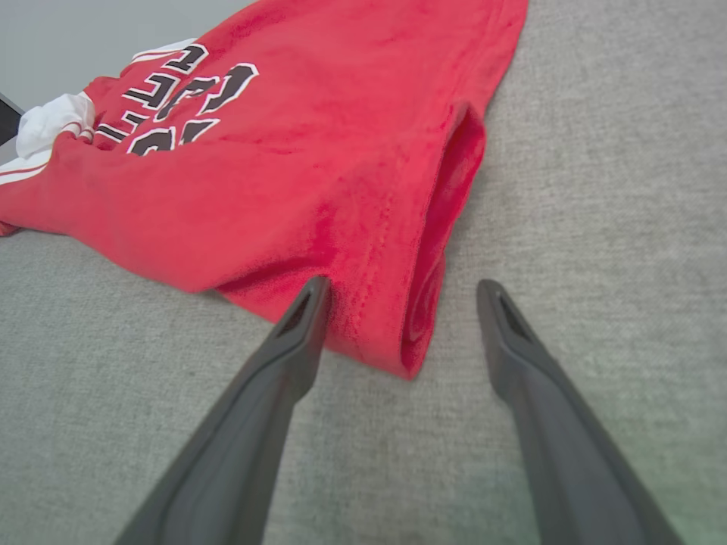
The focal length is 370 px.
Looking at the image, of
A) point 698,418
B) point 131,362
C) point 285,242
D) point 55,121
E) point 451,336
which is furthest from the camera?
point 55,121

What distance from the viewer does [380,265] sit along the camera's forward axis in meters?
0.103

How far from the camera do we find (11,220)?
251 millimetres

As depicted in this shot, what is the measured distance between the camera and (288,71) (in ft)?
0.663

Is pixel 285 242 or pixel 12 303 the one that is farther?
pixel 12 303

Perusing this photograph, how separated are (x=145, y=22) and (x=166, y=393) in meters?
0.794

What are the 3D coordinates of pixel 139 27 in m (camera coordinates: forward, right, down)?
(0.690, -0.402, -0.441)

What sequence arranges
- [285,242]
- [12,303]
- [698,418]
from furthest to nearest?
1. [12,303]
2. [285,242]
3. [698,418]

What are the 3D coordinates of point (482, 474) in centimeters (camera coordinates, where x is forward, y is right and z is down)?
(8.1, 2.7, 4.6)

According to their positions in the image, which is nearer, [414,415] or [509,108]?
[414,415]

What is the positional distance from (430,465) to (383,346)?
1.21 inches

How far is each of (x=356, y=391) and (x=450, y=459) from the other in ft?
0.101

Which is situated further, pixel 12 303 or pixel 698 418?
pixel 12 303

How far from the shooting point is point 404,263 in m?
0.098

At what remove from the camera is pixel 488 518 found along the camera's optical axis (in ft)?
0.251

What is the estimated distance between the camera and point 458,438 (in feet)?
0.282

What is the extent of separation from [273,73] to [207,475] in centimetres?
20.6

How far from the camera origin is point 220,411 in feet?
0.230

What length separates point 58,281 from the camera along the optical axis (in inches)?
7.93

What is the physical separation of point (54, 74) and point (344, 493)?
1095mm

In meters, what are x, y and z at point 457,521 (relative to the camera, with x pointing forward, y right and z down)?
(0.079, 0.021, 0.055)

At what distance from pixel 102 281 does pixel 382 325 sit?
150 millimetres

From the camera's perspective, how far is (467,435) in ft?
0.281
